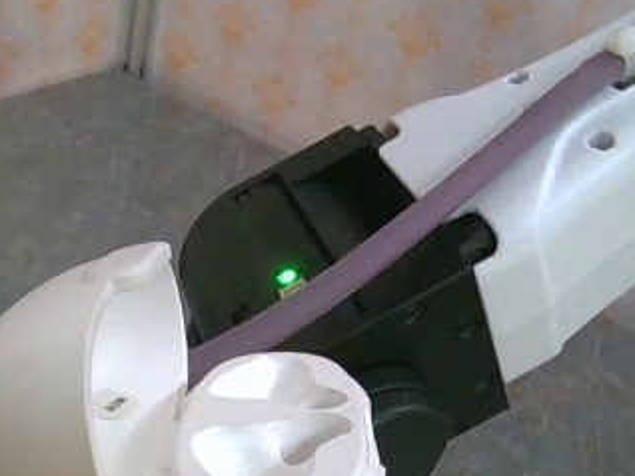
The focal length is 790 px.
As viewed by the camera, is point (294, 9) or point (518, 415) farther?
point (294, 9)

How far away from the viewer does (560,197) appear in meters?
0.181

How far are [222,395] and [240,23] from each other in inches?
34.34

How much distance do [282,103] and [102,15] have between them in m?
0.239

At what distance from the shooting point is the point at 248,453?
0.071 m

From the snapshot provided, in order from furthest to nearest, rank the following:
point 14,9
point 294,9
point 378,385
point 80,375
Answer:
1. point 294,9
2. point 14,9
3. point 378,385
4. point 80,375

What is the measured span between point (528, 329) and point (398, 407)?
4.0 centimetres

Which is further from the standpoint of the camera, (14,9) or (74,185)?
(14,9)

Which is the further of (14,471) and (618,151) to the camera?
(618,151)

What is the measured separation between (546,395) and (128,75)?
608 mm

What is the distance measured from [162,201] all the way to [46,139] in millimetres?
147

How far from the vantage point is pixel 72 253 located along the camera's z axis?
2.052 ft

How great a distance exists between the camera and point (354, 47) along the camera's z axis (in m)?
0.853

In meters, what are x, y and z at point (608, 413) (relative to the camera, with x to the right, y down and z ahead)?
(0.231, 0.140, 0.636)

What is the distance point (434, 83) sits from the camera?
0.822 metres

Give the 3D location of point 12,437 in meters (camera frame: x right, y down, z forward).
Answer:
(-0.025, 0.016, 0.061)

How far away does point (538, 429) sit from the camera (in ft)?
1.966

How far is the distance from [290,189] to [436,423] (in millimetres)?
71

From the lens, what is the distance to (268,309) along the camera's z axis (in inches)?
6.77

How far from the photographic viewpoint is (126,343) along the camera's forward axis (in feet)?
0.286

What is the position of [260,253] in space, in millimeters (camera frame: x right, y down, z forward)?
(-14, 4, 196)

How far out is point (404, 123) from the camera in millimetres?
212

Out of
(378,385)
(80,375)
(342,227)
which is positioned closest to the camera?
(80,375)
